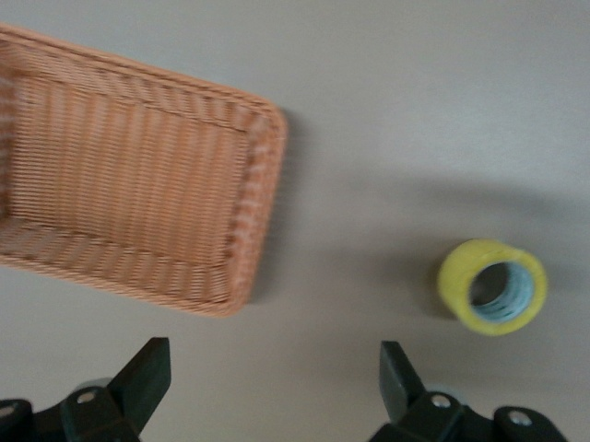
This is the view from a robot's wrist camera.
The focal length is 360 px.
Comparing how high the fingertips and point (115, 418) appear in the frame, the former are higher.
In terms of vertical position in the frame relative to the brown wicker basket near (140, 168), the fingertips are further down.
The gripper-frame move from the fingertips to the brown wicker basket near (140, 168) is 17.7 centimetres to the left, 10.7 centimetres up and 26.8 centimetres forward.
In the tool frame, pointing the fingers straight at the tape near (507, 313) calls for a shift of 26.9 centimetres to the right and 7.2 centimetres down.
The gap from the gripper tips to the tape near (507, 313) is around 38.8 centimetres.
